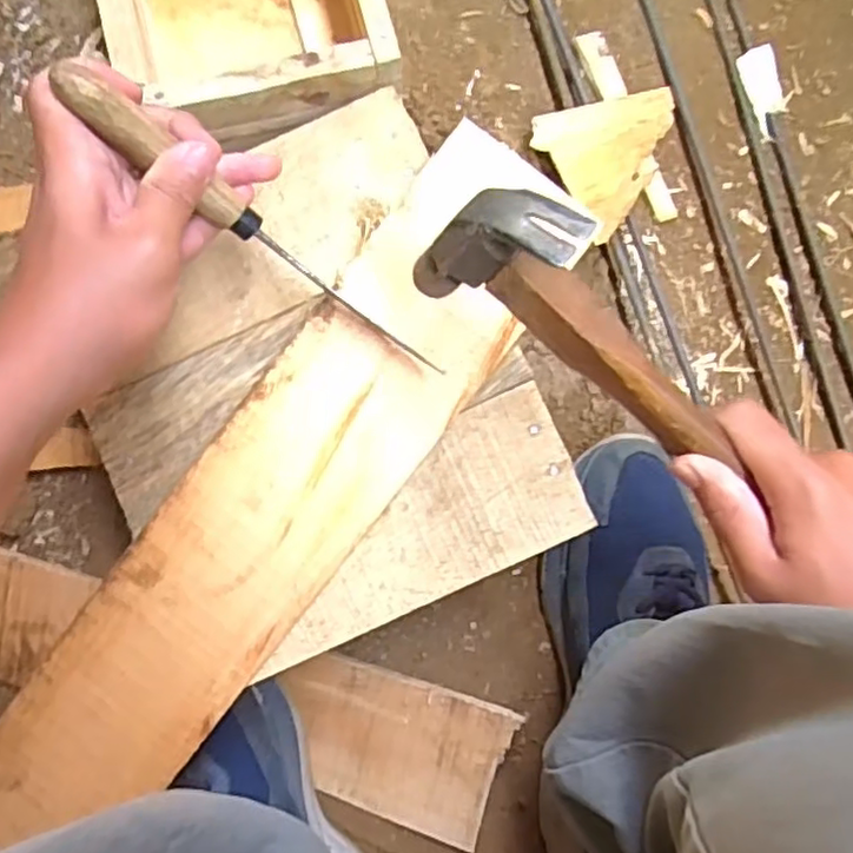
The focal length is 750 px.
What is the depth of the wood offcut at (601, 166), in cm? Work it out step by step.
Edge pixels: (601, 101), (601, 244)
Physical span ≈ 10.5 cm
Span in pixels = 244 - 101 = 143 px
Distance = focal length * physical span / span in pixels = 750 * 10.5 / 143 = 55.1 cm
